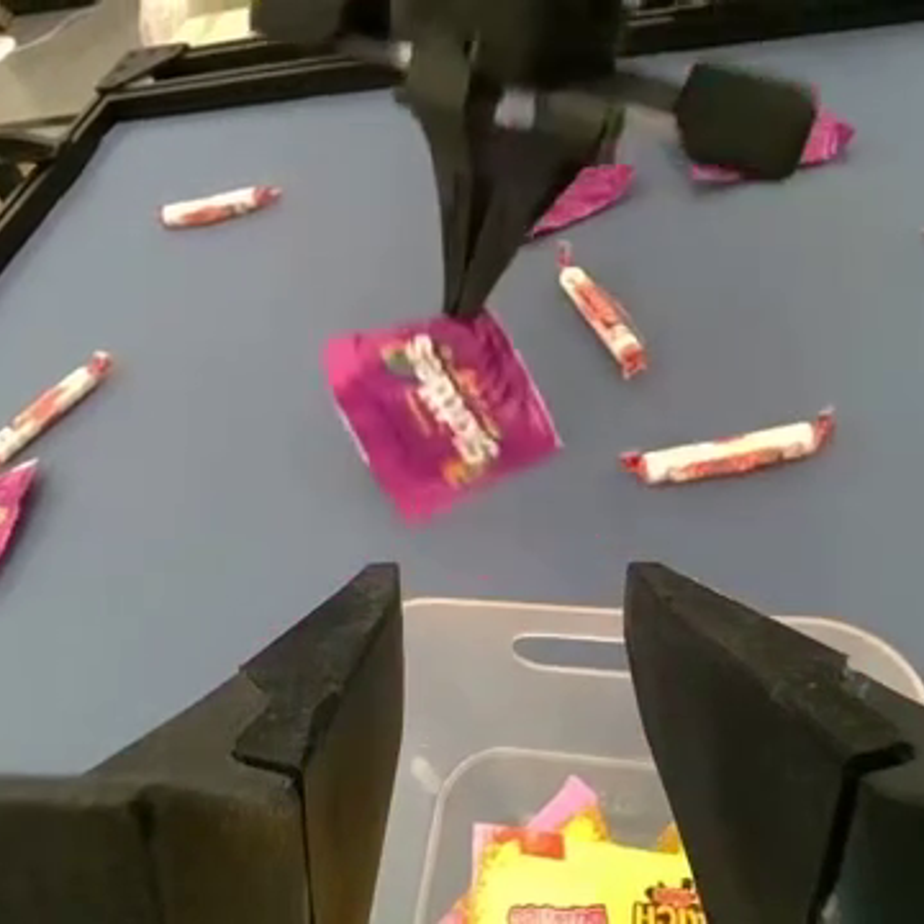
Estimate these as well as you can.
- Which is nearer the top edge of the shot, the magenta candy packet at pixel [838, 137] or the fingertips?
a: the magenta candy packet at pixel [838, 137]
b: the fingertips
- a: the magenta candy packet at pixel [838, 137]
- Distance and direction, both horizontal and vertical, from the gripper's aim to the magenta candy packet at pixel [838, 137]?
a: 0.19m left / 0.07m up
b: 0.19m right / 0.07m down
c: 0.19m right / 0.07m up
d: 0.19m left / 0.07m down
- c: 0.19m right / 0.07m up
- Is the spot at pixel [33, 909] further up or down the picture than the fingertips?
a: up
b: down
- b: down
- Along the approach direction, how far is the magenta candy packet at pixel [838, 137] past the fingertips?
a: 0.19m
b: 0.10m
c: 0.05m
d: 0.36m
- d: 0.36m
